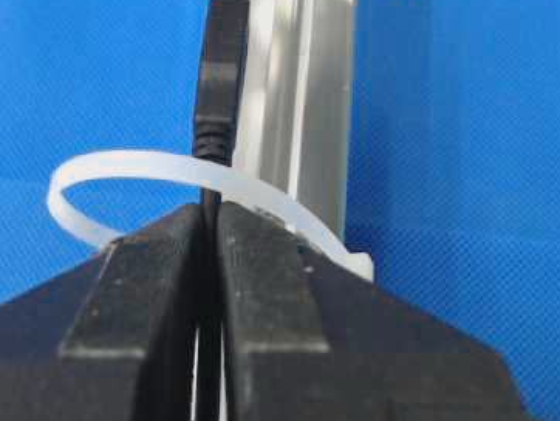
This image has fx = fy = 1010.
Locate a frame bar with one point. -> (303, 8)
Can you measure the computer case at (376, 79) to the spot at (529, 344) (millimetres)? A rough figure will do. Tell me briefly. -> I can't see the computer case here.
